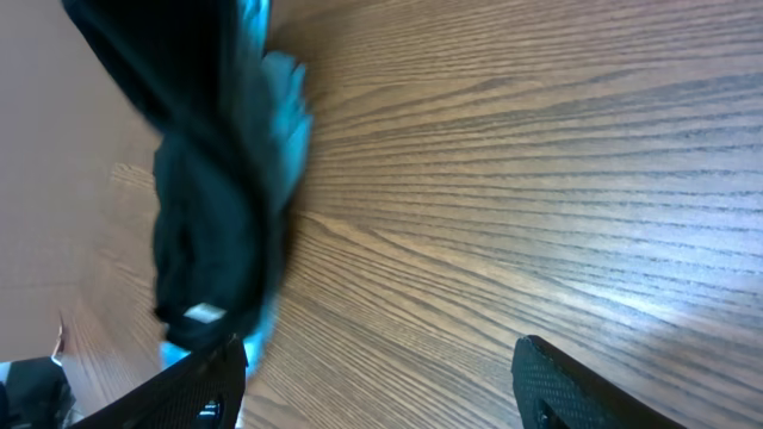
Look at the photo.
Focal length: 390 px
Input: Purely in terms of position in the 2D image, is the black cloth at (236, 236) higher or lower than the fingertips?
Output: higher
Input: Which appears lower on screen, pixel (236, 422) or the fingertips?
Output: pixel (236, 422)
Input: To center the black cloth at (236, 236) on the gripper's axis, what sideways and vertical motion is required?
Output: left by 0.123 m, down by 0.085 m
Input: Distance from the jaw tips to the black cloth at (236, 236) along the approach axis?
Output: about 0.220 m
